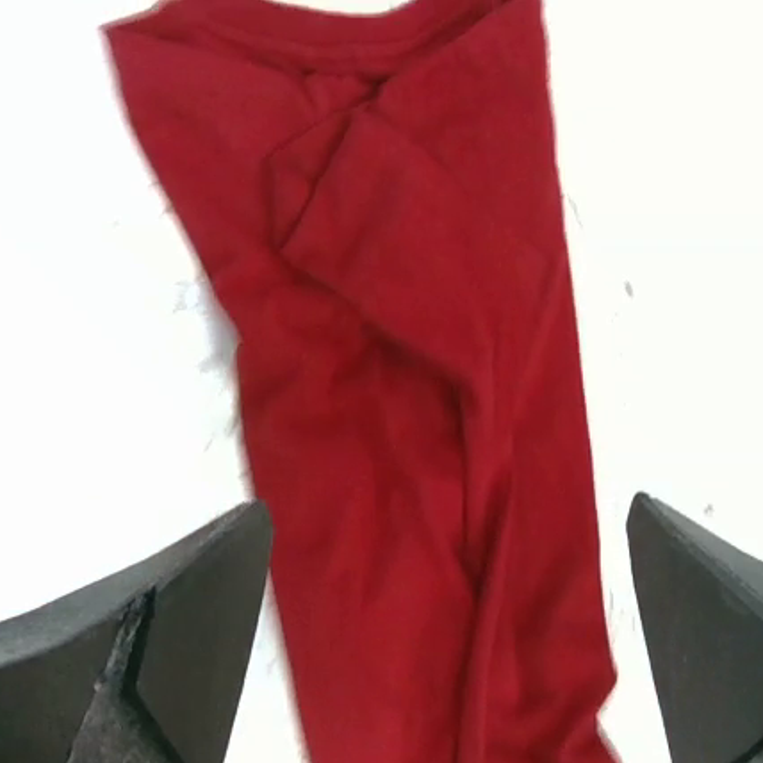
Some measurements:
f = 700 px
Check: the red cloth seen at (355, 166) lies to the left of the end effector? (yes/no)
yes
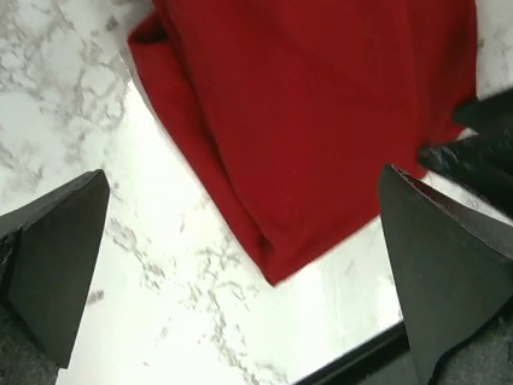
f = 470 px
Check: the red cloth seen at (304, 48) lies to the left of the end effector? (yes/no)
no
